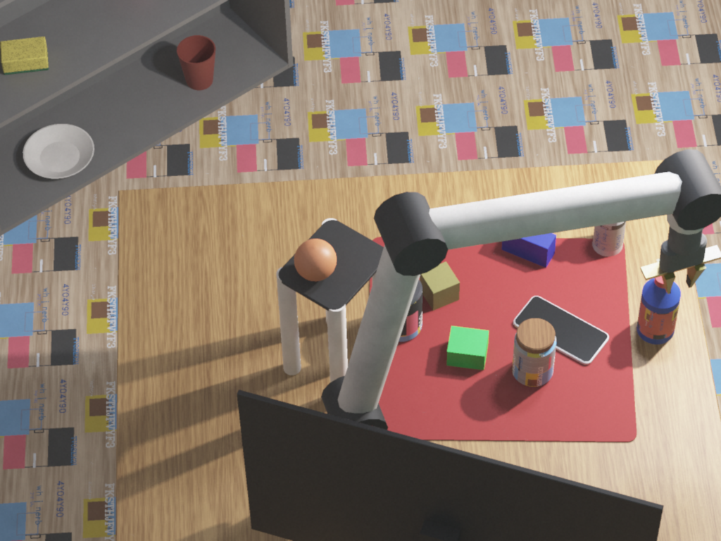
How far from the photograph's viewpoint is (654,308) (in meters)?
3.605

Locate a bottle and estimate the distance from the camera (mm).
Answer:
(657, 312), 3611 mm

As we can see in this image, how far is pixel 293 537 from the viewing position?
334.5cm

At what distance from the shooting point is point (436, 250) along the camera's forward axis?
304.5 cm

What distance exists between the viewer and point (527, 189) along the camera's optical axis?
3889 millimetres

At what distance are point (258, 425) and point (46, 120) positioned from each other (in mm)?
1928

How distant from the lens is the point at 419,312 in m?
3.648

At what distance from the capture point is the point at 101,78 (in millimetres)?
4940

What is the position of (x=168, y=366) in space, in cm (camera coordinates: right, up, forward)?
(-32.4, -16.2, 367.2)

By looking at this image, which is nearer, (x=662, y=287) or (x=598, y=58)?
(x=662, y=287)

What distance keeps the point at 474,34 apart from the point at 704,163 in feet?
6.236

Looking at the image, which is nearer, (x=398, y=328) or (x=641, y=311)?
(x=398, y=328)

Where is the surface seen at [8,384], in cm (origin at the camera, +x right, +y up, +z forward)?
(-72.3, -23.5, 446.4)

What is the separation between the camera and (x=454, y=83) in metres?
4.937

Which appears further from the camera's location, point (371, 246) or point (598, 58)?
point (598, 58)

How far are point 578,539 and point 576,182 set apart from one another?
98.7 cm

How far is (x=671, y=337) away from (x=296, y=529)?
77.7 cm

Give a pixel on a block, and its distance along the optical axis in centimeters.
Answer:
(533,248), 375.6 centimeters

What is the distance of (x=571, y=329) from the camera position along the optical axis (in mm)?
3692
